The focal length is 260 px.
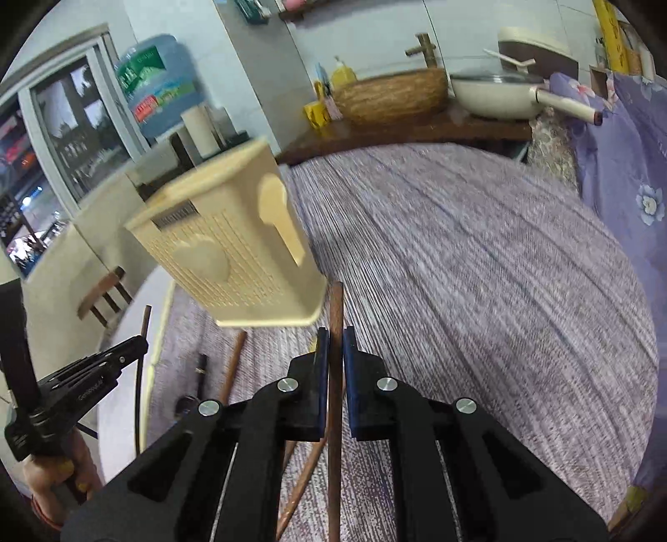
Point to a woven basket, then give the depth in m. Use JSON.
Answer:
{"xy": [392, 96], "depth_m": 0.545}

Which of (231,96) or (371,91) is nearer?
(371,91)

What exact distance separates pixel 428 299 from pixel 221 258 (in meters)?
0.170

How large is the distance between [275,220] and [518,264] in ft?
0.713

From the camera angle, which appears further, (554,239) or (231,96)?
(231,96)

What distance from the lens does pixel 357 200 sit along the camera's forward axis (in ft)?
1.191

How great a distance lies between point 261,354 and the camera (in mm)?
220

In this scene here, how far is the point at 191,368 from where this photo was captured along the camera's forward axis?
9.05 inches

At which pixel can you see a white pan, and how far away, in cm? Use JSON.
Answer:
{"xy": [496, 96], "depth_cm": 40.3}

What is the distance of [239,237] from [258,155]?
2.35 inches

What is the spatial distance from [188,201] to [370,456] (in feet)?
0.664

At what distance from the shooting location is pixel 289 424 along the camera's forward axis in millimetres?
62

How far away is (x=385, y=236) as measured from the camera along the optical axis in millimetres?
284

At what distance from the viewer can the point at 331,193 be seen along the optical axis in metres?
0.405

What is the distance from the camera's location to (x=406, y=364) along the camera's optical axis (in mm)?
172

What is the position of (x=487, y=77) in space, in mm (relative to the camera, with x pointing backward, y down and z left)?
(-392, -452, -361)

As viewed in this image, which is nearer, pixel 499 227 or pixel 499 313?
pixel 499 313

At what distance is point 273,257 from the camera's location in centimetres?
18.3

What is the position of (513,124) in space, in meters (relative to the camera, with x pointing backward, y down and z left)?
(-0.443, -0.360, -0.445)
